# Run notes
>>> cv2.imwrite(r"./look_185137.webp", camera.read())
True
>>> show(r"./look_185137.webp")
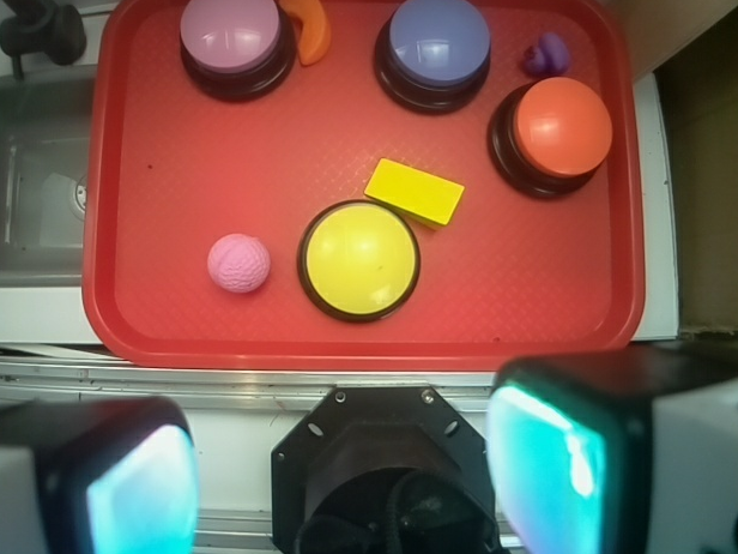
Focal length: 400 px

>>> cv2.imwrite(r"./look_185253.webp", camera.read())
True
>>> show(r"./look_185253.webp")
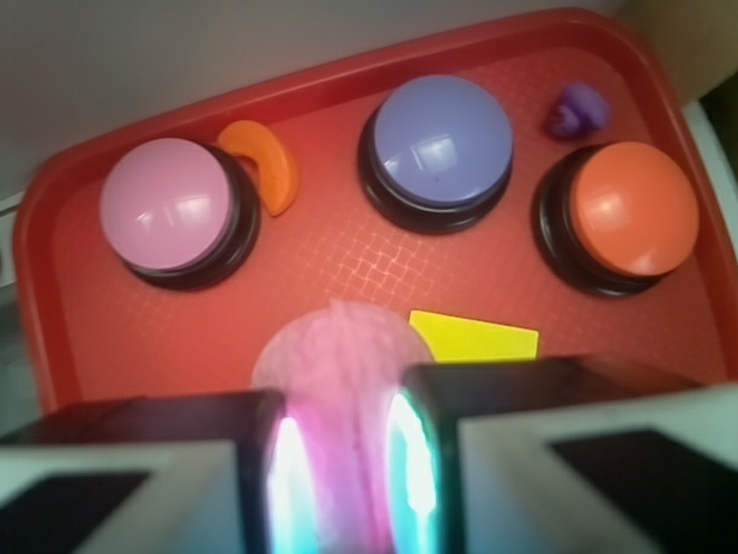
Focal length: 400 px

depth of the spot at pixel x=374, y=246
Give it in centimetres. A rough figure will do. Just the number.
23

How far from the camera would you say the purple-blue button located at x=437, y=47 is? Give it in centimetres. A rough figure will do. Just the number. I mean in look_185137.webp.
27

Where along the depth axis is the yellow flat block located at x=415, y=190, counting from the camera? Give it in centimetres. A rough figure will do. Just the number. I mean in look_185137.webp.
28

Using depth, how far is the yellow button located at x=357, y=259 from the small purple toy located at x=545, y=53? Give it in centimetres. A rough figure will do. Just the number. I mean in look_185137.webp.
22

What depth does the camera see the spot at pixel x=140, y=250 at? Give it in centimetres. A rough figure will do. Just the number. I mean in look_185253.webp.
20

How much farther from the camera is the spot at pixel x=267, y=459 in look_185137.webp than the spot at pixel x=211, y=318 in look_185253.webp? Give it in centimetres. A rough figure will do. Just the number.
6

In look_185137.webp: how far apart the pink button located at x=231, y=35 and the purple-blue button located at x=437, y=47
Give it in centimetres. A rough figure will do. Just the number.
15

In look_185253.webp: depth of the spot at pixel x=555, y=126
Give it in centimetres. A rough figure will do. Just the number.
23

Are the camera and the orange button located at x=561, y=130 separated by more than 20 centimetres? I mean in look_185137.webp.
yes

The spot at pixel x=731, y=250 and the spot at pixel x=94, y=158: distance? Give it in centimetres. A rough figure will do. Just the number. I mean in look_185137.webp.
49

